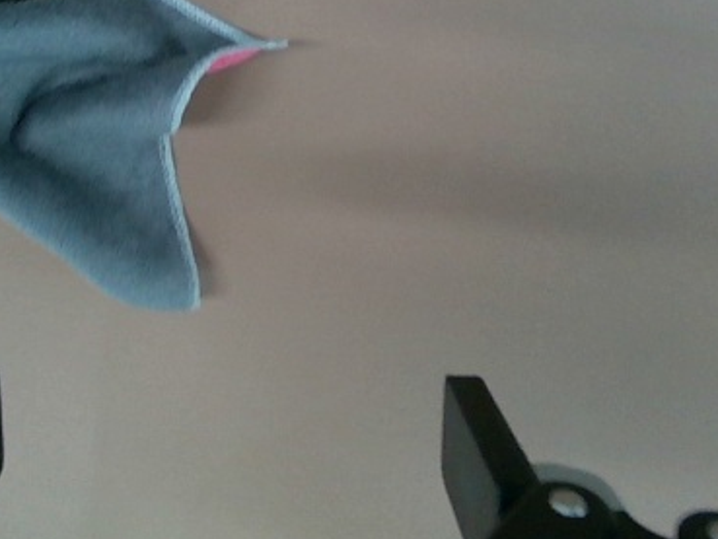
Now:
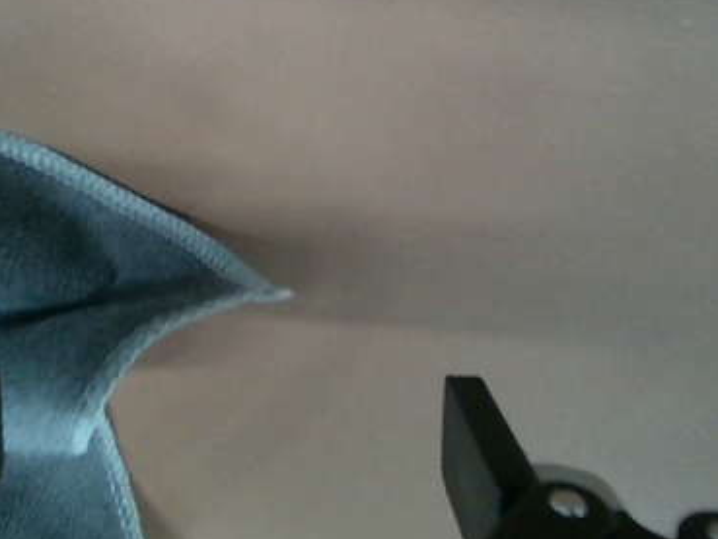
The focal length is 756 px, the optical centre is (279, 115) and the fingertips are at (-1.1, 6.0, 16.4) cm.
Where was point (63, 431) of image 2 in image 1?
[160, 115]
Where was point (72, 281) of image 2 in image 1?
[163, 53]
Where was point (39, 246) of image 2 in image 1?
[149, 29]
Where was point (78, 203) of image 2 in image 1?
[169, 13]
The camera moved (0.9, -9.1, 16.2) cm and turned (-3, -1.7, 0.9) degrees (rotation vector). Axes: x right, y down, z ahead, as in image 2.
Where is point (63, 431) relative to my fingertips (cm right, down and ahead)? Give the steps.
Same point in image 1: (160, 115)
Lens distortion: small
Corrected for the turn = (160, 115) rotated by (3, 1.7, -0.9) degrees = (182, 77)
Shift in y = 77 - 431 = -354 px
Pixels from centre = 77 - 115 = -38 px
Depth = (focal length * move down - pixels from centre * move ahead) / shift = (756 * (-9.1) - (-38) * 16.2) / (-354) = (-6879.6 - (-615.6)) / (-354) = -6264 / (-354) = 17.7 cm
Right of the camera = (x - centre x) * depth / focal length = (63 - 279) * 17.7 / 756 = -5.1 cm
Down from the camera = (y - centre y) * depth / focal length = (431 - 115) * 17.7 / 756 = 7.4 cm
Offset = (right, down, depth) - fingertips = (-5.1, 7.4, 17.7) - (-1.1, 6.0, 16.4) = (-4.0, 1.4, 1.3) cm
Between the fingers? maybe
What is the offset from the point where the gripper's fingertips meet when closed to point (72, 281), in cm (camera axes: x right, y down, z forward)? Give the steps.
Same point in image 1: (163, 53)
Lens distortion: small
Corrected for the turn = (163, 53) rotated by (3, 1.7, -0.9) degrees = (184, 15)
Shift in y = 15 - 281 = -266 px
Pixels from centre = 15 - 115 = -100 px
Depth = (focal length * move down - pixels from centre * move ahead) / shift = (756 * (-9.1) - (-100) * 16.2) / (-266) = (-6879.6 - (-1620)) / (-266) = -5259.6 / (-266) = 19.8 cm
Right of the camera = (x - centre x) * depth / focal length = (72 - 279) * 19.8 / 756 = -5.4 cm
Down from the camera = (y - centre y) * depth / focal length = (281 - 115) * 19.8 / 756 = 4.3 cm
Offset = (right, down, depth) - fingertips = (-5.4, 4.3, 19.8) - (-1.1, 6.0, 16.4) = (-4.3, -1.7, 3.4) cm
Between the fingers? no
